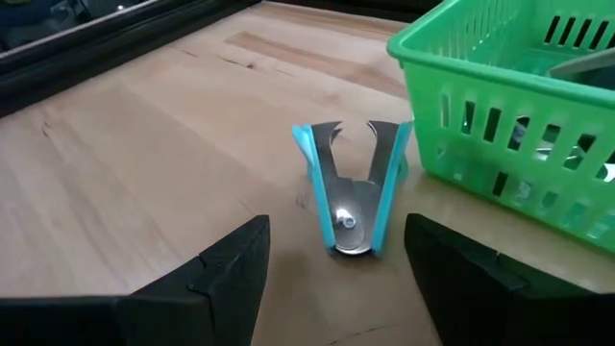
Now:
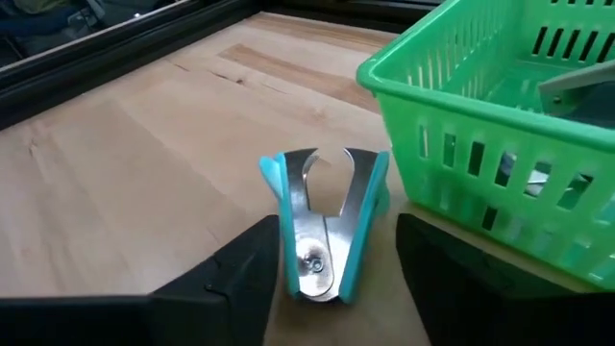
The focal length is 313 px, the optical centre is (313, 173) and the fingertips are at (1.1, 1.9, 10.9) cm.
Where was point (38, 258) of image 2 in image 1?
[74, 231]
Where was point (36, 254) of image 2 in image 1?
[67, 225]
